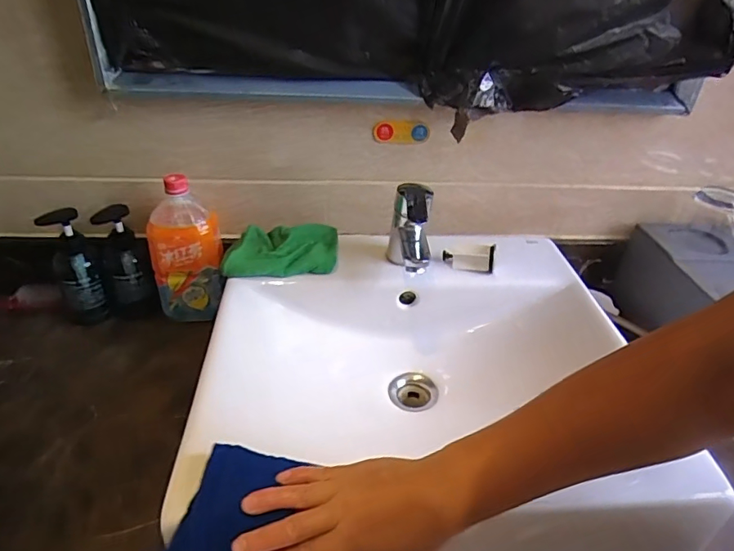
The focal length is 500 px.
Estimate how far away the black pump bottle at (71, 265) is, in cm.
73.3
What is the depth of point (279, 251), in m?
0.656
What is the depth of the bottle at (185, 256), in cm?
73.7
